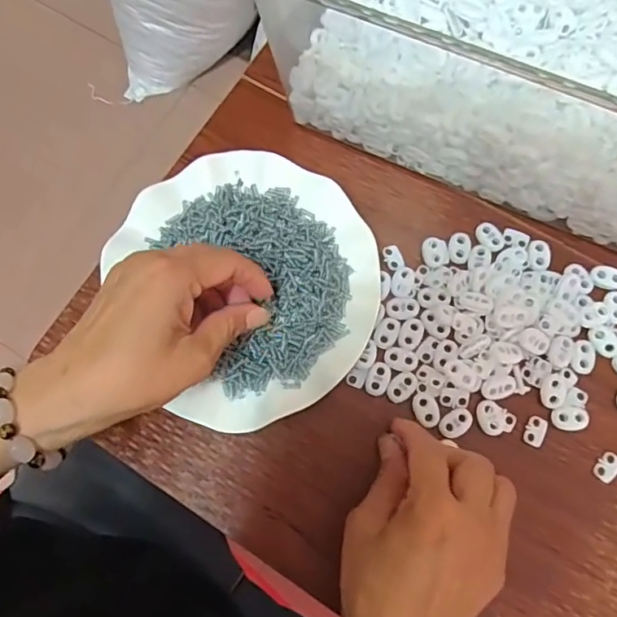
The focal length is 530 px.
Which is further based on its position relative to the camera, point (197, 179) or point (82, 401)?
point (197, 179)

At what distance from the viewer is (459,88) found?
13.56 inches

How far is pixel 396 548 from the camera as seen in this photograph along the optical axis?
0.860 feet

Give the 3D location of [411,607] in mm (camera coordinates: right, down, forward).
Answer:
(50, 145, 255)

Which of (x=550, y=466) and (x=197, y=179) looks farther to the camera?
(x=197, y=179)

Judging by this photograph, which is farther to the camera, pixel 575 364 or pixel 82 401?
pixel 575 364

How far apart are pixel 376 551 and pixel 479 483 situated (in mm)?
71

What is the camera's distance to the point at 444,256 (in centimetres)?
37.3

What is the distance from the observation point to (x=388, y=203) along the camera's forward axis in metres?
0.41

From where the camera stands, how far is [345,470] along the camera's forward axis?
13.31 inches

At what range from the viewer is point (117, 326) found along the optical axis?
0.875 ft

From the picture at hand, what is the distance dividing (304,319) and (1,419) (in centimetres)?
17.7

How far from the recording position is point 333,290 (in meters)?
0.35

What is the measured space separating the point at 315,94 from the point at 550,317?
219 millimetres

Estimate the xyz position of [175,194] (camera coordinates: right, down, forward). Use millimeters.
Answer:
(-95, -81, 375)

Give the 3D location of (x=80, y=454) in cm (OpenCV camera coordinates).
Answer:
(-19.5, 12.5, 45.1)

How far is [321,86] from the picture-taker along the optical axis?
36.1cm

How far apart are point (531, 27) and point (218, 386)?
1.055ft

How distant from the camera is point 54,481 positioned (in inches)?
17.76

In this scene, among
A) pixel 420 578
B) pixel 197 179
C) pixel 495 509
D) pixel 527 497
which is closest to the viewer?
pixel 420 578

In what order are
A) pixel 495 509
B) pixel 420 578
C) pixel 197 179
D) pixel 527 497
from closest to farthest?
pixel 420 578
pixel 495 509
pixel 527 497
pixel 197 179

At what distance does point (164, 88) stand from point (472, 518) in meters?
0.99

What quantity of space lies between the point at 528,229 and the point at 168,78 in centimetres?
84.2
